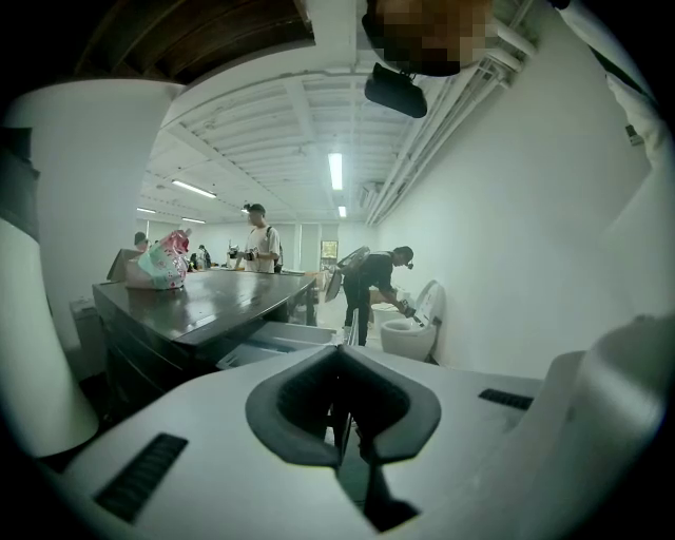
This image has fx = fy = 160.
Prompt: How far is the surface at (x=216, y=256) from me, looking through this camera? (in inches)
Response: It's 167.7 inches away.

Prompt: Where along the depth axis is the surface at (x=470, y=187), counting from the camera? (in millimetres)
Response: Approximately 1349 millimetres.

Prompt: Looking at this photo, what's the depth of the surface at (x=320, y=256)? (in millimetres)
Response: Roughly 4791 millimetres from the viewpoint.

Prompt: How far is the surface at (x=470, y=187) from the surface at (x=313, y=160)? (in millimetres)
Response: I get 2561 millimetres.

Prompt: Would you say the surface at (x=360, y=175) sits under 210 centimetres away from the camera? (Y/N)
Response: N

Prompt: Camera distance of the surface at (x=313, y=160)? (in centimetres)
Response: It's roughly 263.5 centimetres from the lens.

